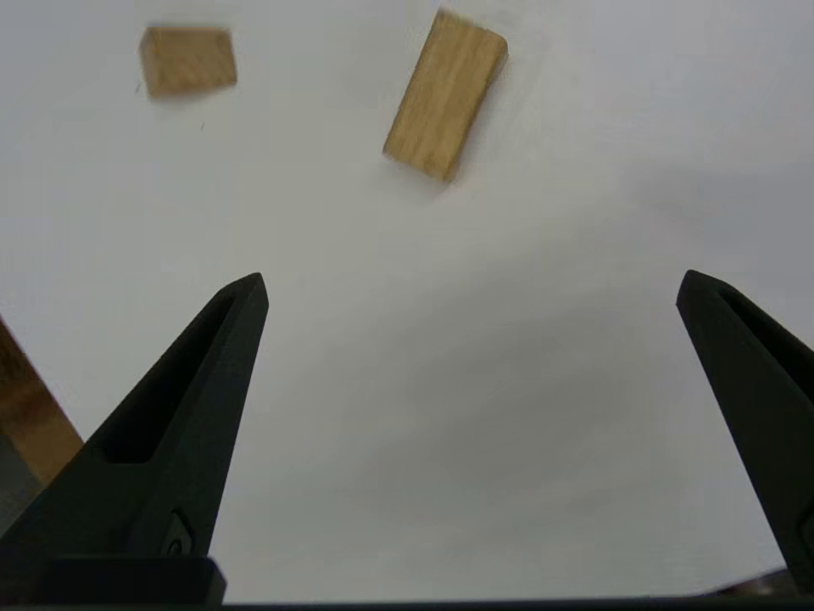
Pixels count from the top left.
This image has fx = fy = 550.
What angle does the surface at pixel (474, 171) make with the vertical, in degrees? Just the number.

90

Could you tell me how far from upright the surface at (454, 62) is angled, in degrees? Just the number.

89

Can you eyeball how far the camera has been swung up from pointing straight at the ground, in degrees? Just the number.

17

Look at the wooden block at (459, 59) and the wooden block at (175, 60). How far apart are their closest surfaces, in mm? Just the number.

87

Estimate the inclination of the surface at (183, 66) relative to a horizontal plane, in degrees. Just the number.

44

